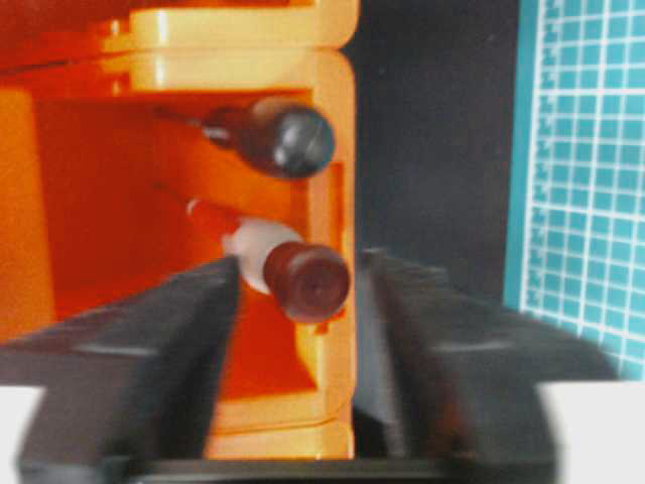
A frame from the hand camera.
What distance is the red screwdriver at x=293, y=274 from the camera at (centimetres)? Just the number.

14.9

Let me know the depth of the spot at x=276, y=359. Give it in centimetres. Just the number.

20.6

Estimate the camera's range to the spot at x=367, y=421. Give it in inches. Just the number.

16.2

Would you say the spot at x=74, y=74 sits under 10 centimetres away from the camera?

no

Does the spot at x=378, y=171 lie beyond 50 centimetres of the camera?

no

